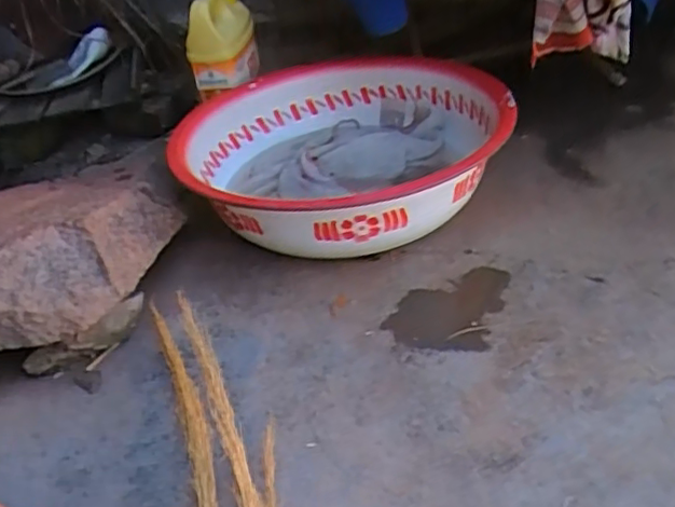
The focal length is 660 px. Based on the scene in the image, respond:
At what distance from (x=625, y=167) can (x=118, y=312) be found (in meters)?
0.66

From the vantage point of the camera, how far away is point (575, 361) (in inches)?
22.97

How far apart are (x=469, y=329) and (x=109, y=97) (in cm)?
74.3

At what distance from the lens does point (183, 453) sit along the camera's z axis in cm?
54.3

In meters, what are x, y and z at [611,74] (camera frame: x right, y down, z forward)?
(0.438, -0.285, 1.054)

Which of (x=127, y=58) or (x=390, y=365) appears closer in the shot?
(x=390, y=365)

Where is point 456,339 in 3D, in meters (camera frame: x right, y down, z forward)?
(0.112, 0.081, 0.622)

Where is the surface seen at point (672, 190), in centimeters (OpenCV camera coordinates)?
(40.7, -7.7, 80.4)

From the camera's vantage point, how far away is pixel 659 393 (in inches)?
21.38

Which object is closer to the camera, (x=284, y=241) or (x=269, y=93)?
(x=284, y=241)

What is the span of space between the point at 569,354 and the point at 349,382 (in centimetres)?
19.8

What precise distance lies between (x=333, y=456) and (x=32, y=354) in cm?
31.4

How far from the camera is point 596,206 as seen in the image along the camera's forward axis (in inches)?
31.20

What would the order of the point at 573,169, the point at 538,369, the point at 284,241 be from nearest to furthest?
the point at 538,369
the point at 284,241
the point at 573,169

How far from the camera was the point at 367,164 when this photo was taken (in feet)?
2.80

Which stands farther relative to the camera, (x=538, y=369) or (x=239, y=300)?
(x=239, y=300)

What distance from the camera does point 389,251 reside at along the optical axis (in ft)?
2.42

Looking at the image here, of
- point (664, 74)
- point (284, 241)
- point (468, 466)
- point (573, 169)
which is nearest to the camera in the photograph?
point (468, 466)

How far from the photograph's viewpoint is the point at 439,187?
2.107 feet

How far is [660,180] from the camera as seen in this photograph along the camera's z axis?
82.5 cm

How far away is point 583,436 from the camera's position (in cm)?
51.9

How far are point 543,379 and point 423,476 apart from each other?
147mm

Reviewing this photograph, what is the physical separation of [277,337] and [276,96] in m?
0.40
